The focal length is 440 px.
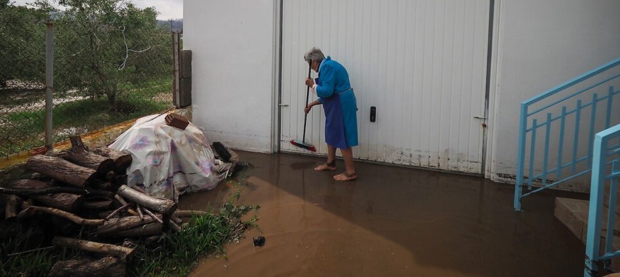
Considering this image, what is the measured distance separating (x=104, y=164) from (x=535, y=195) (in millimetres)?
4630

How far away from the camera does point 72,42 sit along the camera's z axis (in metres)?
7.99

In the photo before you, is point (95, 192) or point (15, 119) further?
point (15, 119)

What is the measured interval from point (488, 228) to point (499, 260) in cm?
64

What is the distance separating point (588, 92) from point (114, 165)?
5122 millimetres

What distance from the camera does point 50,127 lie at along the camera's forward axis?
460cm

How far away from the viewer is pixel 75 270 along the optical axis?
322 centimetres

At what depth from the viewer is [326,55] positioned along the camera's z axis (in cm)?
621

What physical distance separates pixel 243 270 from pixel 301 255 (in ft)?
1.66

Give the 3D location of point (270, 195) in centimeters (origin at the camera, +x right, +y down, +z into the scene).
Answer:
(-46, 65, 506)

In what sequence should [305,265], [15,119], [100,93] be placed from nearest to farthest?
[305,265], [15,119], [100,93]

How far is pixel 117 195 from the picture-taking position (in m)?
4.14

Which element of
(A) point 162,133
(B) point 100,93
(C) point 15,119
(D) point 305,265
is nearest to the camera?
(D) point 305,265

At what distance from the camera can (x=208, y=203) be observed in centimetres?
480

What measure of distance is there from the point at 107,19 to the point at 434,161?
680 cm

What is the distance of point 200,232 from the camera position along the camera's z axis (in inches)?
155

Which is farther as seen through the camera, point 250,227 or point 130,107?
point 130,107

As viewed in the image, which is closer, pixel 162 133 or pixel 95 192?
pixel 95 192

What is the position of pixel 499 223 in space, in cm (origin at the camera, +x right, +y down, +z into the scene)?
(184, 82, 428)

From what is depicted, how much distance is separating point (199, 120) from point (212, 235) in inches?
137

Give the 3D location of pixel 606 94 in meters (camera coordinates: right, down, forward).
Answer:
(3.25, -0.48, 4.82)

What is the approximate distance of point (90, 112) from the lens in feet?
28.2

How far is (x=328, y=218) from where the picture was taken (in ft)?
14.5
